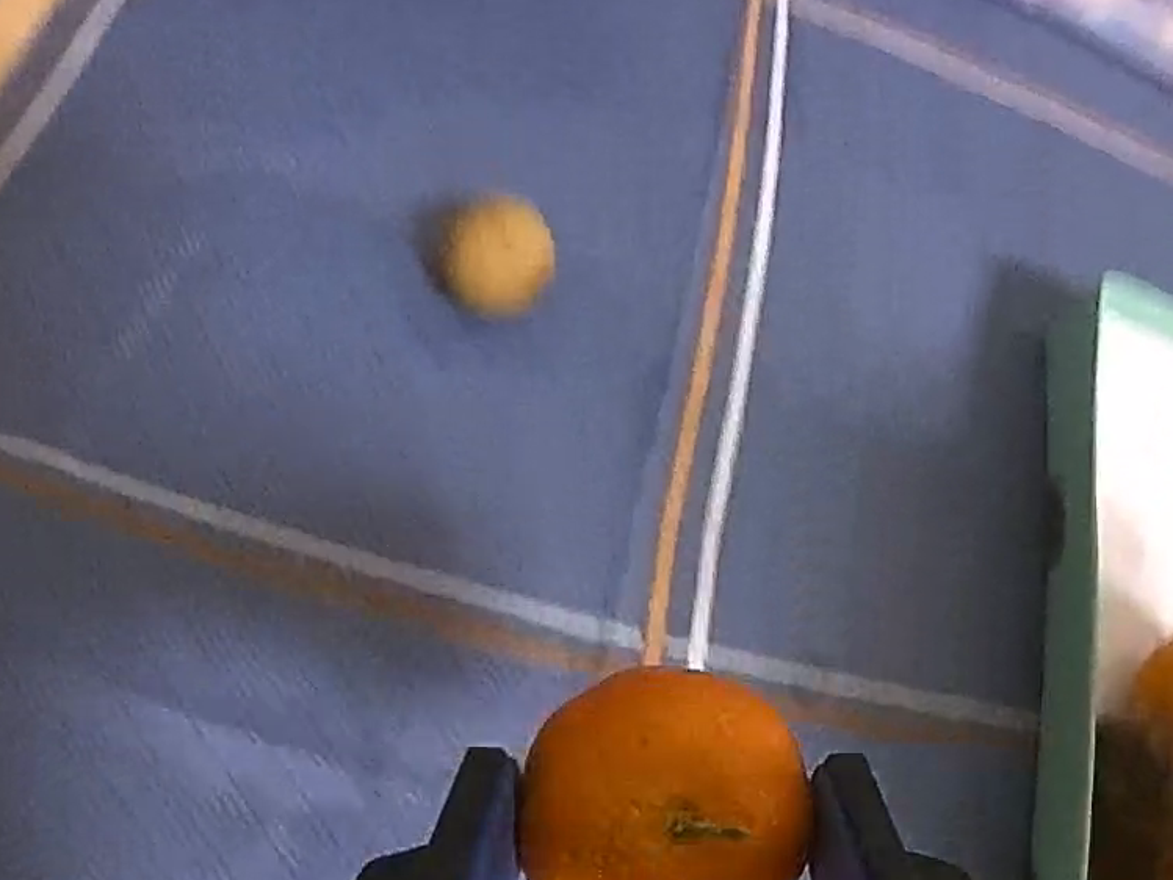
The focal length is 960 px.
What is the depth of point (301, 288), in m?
0.201
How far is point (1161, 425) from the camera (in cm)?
25.4
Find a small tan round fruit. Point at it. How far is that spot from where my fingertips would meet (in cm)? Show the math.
Where the fingertips would meet: at (649, 769), depth ~ 13.1 cm
Small tan round fruit: at (494, 254), depth ~ 19.9 cm
Ahead = object depth - fingertip depth = 19.9 - 13.1 = 6.8 cm
Right of the fingertips ~ -3.3 cm
Down from the fingertips ~ -9.2 cm
Total distance = sqrt(ahead**2 + right**2 + down**2) = sqrt(6.8**2 + (-3.3)**2 + (-9.2)**2) = 11.9 cm
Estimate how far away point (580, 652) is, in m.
0.189
